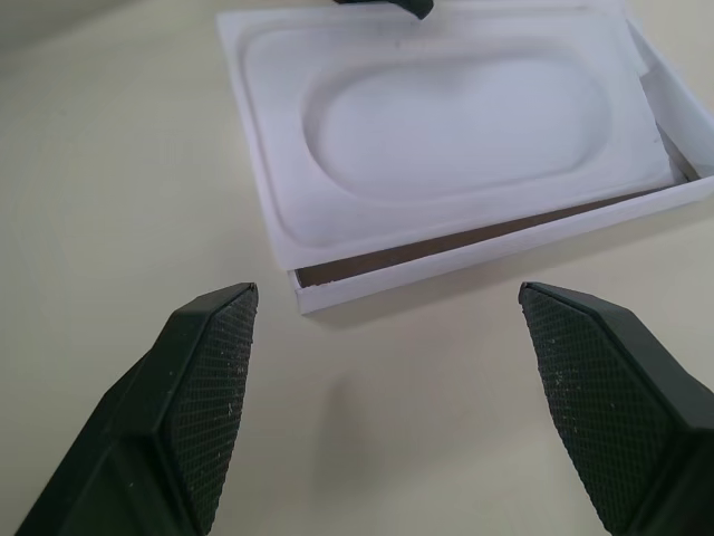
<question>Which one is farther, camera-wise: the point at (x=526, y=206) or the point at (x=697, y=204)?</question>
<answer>the point at (x=697, y=204)</answer>
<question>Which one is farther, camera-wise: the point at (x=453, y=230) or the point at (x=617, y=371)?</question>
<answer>the point at (x=453, y=230)</answer>
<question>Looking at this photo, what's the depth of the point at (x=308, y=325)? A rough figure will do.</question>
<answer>roughly 151 mm</answer>
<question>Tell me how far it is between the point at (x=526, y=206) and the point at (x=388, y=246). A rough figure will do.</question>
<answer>roughly 59 mm</answer>
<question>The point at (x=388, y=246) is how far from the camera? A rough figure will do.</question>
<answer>roughly 148 mm</answer>
